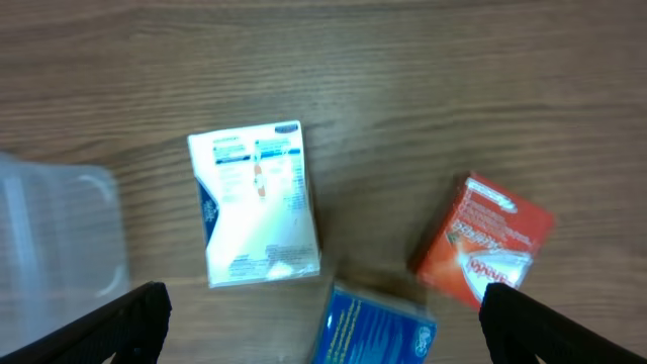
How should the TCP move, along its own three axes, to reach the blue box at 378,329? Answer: right by 0.042 meters, down by 0.127 meters, forward by 0.101 meters
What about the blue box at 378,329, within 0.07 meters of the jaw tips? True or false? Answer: false
